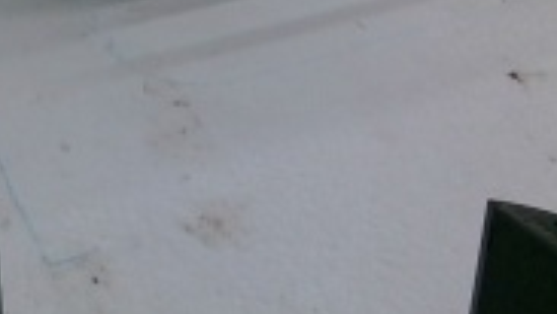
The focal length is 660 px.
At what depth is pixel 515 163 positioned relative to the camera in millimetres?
207

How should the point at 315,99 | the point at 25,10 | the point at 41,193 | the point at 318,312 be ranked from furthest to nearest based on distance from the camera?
the point at 25,10 > the point at 315,99 > the point at 41,193 > the point at 318,312

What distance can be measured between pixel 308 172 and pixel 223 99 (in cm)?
4.3

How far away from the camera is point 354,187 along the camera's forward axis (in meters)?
0.192

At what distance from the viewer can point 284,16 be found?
0.868 feet

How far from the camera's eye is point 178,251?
6.54 inches

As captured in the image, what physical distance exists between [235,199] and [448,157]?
0.067 meters

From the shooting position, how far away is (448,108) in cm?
22.6

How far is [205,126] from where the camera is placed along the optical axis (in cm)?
20.6

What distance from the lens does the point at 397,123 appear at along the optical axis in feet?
0.712

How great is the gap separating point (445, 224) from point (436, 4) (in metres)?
0.126

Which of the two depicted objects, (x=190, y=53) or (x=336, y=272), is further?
(x=190, y=53)

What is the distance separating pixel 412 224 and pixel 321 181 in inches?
1.09

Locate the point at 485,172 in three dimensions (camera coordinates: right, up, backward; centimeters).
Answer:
(5.8, -0.5, -20.3)

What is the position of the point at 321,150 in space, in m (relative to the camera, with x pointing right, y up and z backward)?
(0.012, 0.002, -0.203)

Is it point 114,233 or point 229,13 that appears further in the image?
point 229,13

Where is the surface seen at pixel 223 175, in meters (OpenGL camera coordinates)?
(-0.016, -0.005, -0.190)

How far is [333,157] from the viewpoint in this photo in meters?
0.201

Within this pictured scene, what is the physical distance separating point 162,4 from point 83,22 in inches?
1.31

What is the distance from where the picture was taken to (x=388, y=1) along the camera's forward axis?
281mm

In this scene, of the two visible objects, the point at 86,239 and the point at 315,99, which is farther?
the point at 315,99

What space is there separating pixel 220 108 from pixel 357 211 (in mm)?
59

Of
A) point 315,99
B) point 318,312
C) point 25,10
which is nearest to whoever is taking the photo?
point 318,312
